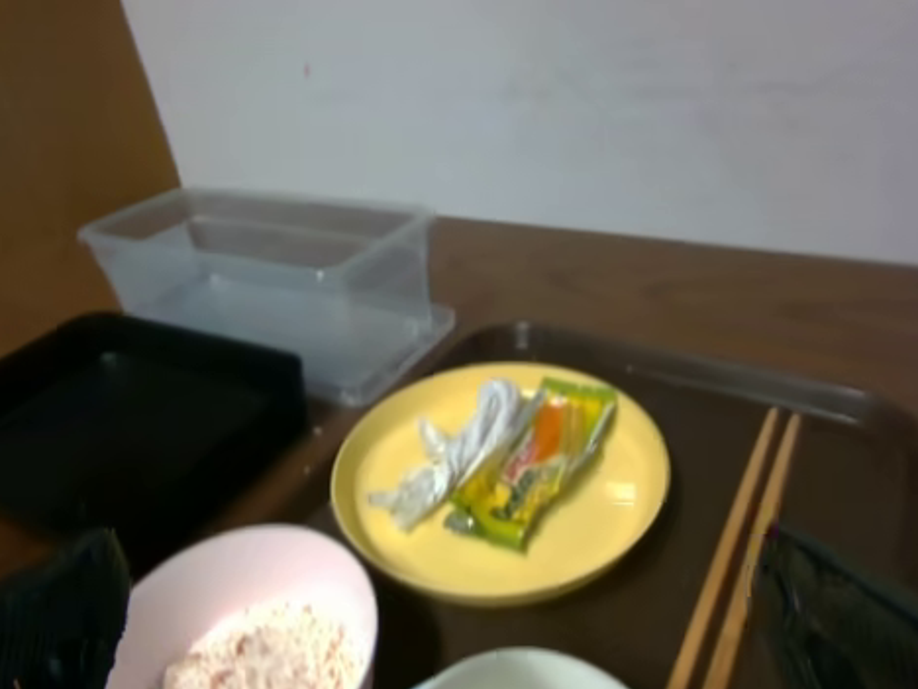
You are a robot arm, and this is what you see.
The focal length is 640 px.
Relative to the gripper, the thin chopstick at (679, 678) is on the right.
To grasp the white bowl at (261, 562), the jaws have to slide left.
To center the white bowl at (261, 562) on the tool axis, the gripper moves 7.9cm left and 14.3cm down.
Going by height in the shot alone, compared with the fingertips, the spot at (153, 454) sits higher.
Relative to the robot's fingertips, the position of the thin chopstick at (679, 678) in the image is lower.
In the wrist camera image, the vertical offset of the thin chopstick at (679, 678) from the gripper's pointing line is 15.5cm down.
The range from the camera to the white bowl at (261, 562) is 29.8cm.
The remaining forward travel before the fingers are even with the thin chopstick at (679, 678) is 10.6cm.
